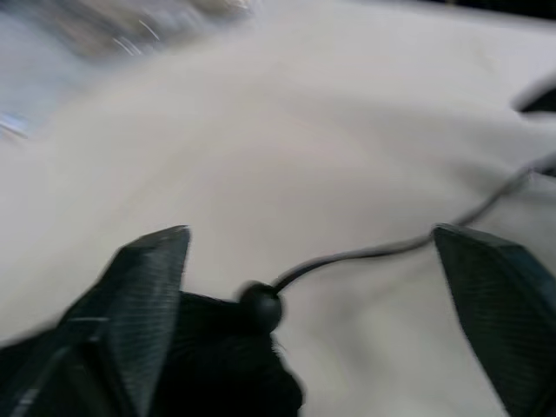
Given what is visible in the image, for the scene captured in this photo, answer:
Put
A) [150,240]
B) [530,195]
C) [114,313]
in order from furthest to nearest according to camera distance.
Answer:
[530,195]
[150,240]
[114,313]

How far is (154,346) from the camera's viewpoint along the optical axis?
7.3 centimetres

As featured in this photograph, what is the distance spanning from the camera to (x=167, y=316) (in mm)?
81

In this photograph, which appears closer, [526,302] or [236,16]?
[526,302]

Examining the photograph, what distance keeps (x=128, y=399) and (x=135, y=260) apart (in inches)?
1.03

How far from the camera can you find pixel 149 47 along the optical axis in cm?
34.6

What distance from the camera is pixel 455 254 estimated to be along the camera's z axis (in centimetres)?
8.8

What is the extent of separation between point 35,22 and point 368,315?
42.7 centimetres

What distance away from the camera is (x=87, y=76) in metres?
0.30

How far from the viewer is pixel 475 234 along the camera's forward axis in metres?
0.09

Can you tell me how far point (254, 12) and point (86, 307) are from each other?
18.00 inches

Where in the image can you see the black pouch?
(218, 365)

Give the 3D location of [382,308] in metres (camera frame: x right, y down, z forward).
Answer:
(0.044, 0.042, 0.144)

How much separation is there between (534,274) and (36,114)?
313 mm

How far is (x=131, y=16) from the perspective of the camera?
1.163 feet

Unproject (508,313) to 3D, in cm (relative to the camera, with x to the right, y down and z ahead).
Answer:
(4.5, 2.0, 6.7)

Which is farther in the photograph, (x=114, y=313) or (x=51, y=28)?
(x=51, y=28)

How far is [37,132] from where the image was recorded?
243mm
